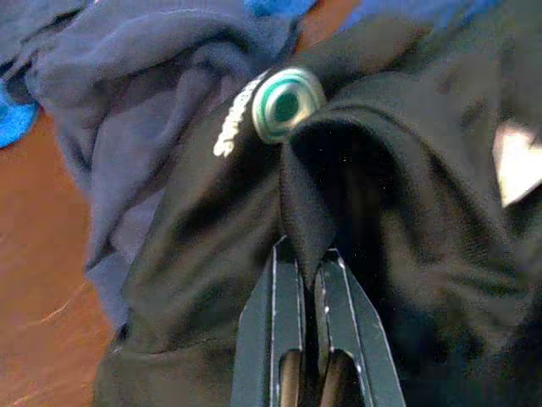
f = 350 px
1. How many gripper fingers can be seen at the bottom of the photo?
There are two gripper fingers.
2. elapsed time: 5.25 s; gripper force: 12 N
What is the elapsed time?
The elapsed time is 5.25 s.
3. closer one? the black garment at (407, 253) / pixel (80, 15)
Of the black garment at (407, 253) and pixel (80, 15), the camera is closer to the black garment at (407, 253).
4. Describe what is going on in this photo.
A gripper is pinching a fold of black fabric and holding it up. More cloth, dark blue and brighter blue, lies around it on a reddish-brown surface. A round green and white emblem and some white lettering show on the black fabric.
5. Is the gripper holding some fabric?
Yes, a fold of black fabric.
